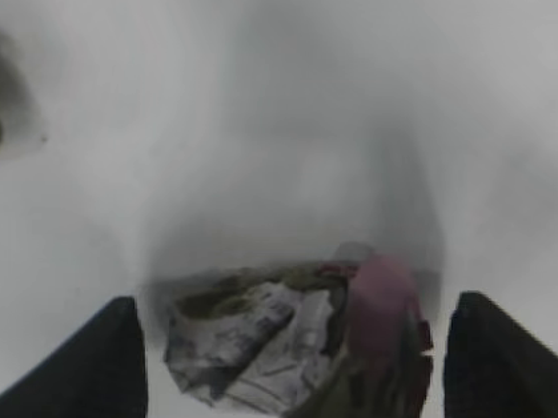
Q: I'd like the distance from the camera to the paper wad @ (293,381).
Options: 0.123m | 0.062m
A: 0.123m
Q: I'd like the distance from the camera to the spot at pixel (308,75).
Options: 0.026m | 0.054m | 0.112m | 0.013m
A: 0.112m
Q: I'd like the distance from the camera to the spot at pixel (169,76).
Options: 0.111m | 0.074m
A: 0.111m
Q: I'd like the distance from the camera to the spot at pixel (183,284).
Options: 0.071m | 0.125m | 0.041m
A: 0.125m
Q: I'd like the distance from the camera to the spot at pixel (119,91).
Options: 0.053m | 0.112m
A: 0.112m
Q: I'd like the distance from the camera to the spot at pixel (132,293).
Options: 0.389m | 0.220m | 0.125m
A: 0.125m
